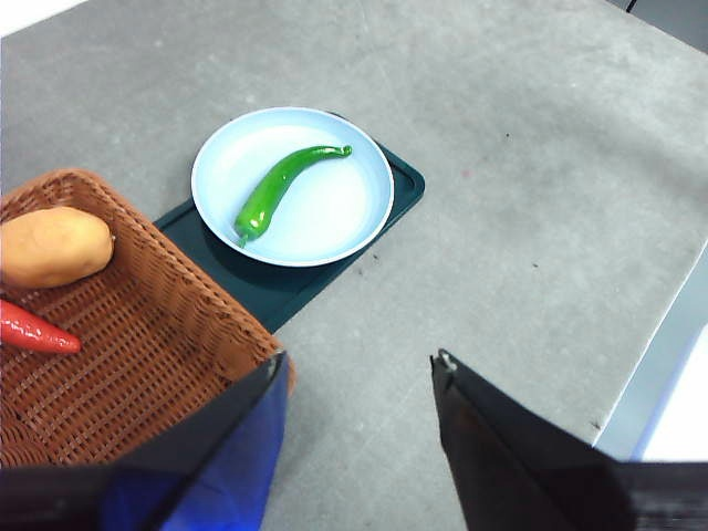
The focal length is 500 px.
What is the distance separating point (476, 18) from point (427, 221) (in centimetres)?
38.3

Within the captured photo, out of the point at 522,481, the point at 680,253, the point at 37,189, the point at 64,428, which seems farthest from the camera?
the point at 680,253

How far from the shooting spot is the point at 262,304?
459mm

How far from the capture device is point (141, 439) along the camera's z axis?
380 millimetres

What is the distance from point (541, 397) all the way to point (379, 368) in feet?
0.48

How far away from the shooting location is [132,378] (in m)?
0.40

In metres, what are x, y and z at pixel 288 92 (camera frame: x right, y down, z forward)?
(-0.090, -0.211, 0.611)

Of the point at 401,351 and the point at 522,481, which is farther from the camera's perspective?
the point at 401,351

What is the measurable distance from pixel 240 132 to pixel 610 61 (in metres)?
0.53

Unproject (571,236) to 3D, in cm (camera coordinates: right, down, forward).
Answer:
(22.6, -3.3, 54.6)

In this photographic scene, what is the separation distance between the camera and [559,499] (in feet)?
0.22

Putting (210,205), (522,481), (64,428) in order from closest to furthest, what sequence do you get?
(522,481) → (64,428) → (210,205)

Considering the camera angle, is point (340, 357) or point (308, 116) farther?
point (308, 116)

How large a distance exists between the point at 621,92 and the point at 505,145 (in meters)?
0.21

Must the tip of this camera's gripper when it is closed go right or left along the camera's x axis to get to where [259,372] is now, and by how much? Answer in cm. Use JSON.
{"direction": "left", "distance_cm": 2.3}

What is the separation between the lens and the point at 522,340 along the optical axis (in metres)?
0.47

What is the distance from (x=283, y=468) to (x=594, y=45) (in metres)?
0.71

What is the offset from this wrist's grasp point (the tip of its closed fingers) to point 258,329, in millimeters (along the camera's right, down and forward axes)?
(-79, 21, 251)

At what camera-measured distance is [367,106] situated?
61.3 cm

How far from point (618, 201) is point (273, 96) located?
422 millimetres

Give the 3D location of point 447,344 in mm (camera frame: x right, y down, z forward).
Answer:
(78, 72, 462)

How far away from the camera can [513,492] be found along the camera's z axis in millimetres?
82

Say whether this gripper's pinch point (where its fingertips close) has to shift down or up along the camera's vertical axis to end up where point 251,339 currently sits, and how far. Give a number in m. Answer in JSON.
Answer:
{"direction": "down", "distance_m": 0.028}

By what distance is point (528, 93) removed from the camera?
66.0cm

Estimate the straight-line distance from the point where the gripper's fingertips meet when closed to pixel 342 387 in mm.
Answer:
308

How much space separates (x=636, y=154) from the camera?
62.4cm

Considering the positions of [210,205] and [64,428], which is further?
[210,205]
